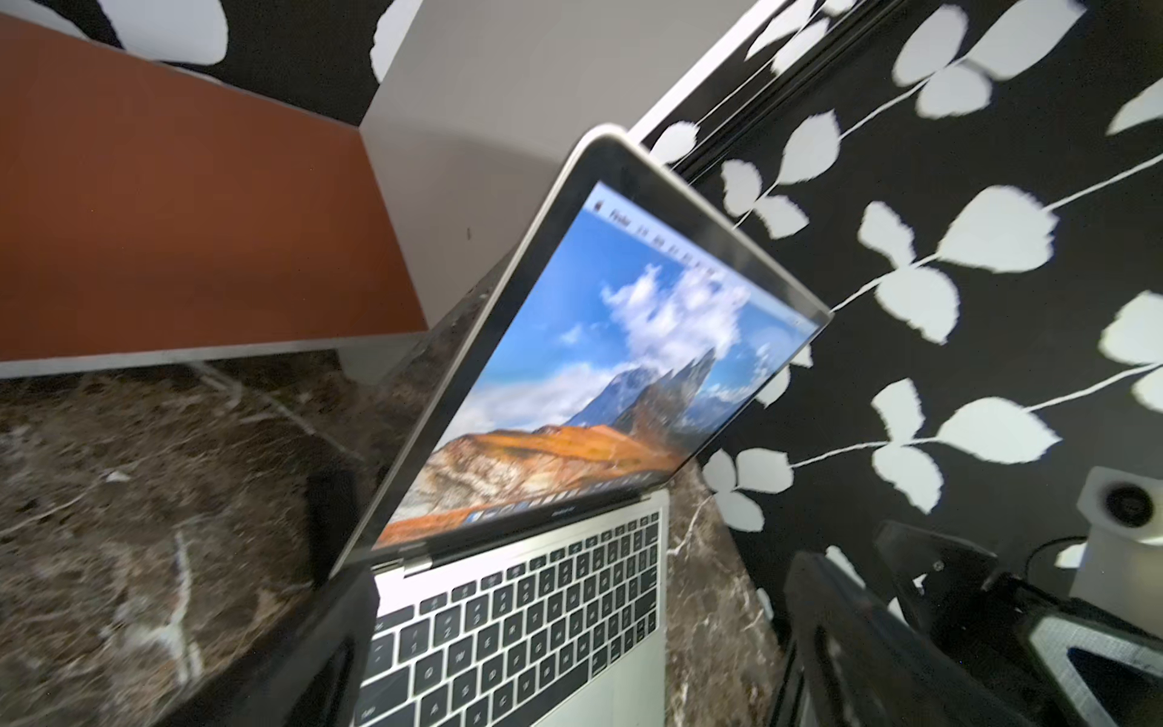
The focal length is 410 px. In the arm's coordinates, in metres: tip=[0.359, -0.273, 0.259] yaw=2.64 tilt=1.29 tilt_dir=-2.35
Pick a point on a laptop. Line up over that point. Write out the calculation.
Laptop: pixel (644, 319)
Spot straight below the gripper: (360, 646)
Gap right in the image ≈ 0.032 m
Gap up in the image ≈ 0.096 m
Image right, in the arm's axes = (cos(yaw), sin(yaw)) = (cos(2.64), sin(2.64)) = (-0.877, 0.481)
Image up, in the arm's axes = (-sin(yaw), cos(yaw)) = (-0.481, -0.877)
Move = gap right × image right + gap up × image up = 0.032 × (-0.877, 0.481) + 0.096 × (-0.481, -0.877) = (-0.074, -0.069) m
Target = tip + move = (0.359, -0.273) + (-0.074, -0.069) = (0.285, -0.342) m
Distance to move = √((-0.074)² + (-0.069)²) = 0.101 m
Lined up before moving (within 0.02 m)? 0.101 ≥ 0.02, so no
